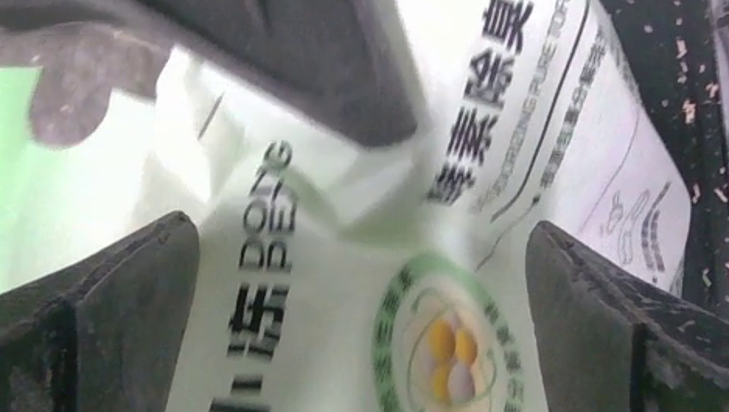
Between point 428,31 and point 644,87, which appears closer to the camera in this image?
point 428,31

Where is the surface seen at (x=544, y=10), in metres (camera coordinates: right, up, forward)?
(0.040, 0.043, 0.143)

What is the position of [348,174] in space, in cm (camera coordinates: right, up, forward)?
(-0.3, 0.7, 13.9)

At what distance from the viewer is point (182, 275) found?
0.140 meters

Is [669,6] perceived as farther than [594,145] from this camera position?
Yes

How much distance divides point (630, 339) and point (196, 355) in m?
0.083

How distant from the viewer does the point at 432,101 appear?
13.9cm

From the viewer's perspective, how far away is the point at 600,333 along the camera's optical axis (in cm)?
9.8

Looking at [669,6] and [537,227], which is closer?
[537,227]

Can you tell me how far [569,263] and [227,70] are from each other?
76 mm

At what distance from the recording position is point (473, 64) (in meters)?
0.140

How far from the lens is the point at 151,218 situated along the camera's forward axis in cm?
15.0

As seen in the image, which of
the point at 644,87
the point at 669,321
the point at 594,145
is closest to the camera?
the point at 669,321

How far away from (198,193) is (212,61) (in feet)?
0.092

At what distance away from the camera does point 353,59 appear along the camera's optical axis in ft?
0.438

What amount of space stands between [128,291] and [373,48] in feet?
0.210

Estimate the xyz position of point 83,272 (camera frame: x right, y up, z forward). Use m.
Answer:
(-0.044, -0.010, 0.109)

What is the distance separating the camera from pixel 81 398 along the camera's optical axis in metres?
0.097

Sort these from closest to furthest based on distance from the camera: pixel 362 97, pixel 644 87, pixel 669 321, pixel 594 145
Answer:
pixel 669 321 → pixel 362 97 → pixel 594 145 → pixel 644 87

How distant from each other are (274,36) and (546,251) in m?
0.069

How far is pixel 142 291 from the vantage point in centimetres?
11.9

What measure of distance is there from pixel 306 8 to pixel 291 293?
5.7cm

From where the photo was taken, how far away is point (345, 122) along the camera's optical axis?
13.5cm
